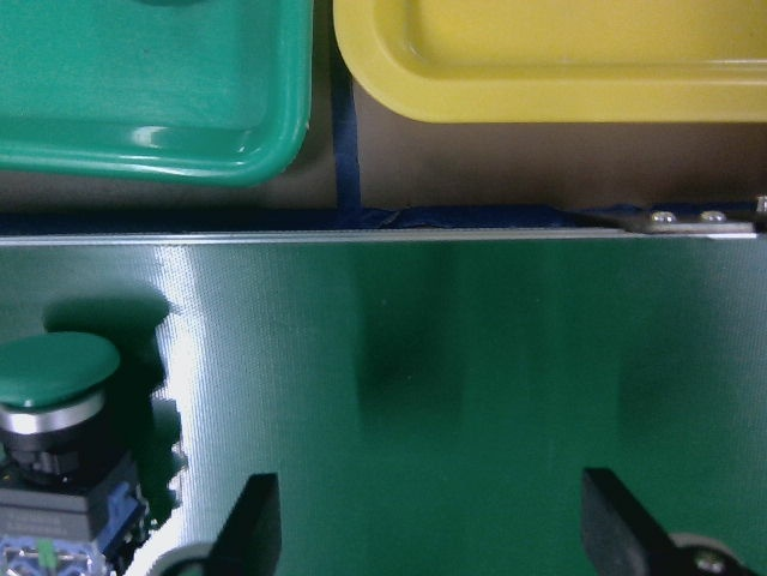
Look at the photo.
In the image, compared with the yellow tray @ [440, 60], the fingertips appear lower.
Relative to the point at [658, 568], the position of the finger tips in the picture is higher.
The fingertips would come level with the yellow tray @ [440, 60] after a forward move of 0.07 m.
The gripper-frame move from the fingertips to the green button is 0.11 m left, 0.03 m up and 0.01 m forward.
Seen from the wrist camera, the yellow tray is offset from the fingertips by 0.01 m right.
